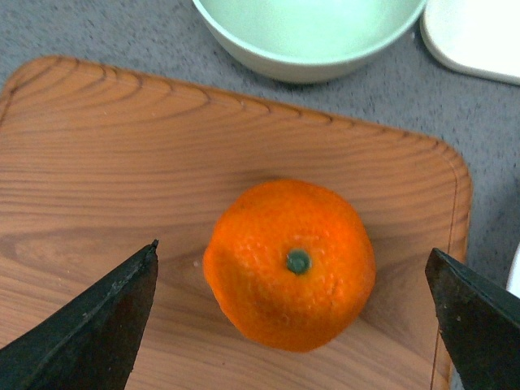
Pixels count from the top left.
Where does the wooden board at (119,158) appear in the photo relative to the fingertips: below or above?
above
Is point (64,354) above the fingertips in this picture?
no
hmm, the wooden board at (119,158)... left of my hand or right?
left
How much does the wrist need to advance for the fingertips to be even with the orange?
0.8 cm
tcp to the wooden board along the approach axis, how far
10.2 cm
